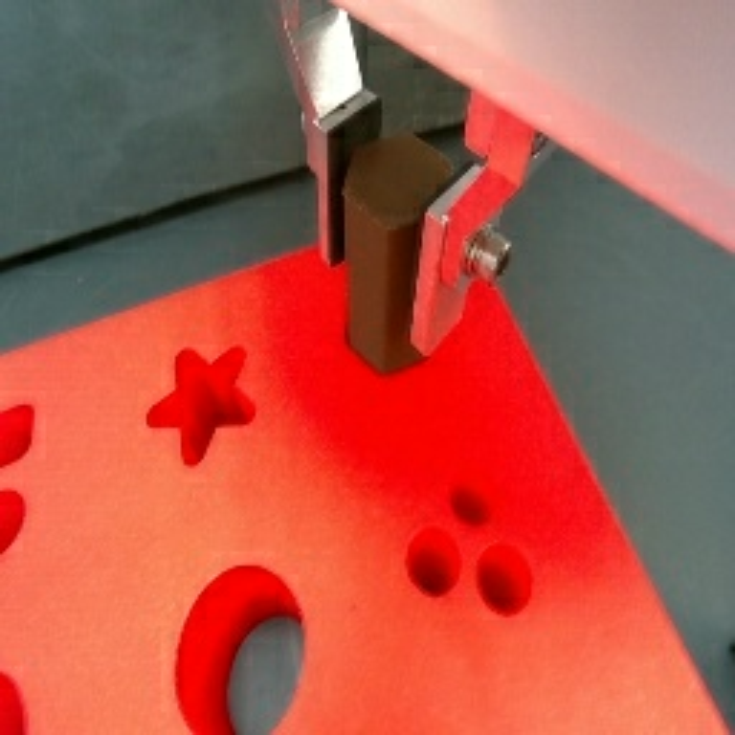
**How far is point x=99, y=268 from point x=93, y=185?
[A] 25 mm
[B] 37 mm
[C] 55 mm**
[B] 37 mm

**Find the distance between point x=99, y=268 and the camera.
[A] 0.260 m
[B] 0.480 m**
[A] 0.260 m

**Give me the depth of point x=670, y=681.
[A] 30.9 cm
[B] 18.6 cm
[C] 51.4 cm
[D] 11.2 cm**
[D] 11.2 cm

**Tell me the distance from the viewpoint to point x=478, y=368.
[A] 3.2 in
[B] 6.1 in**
[B] 6.1 in

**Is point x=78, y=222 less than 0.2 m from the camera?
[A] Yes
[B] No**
[B] No

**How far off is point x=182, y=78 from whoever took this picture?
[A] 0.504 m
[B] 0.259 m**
[B] 0.259 m

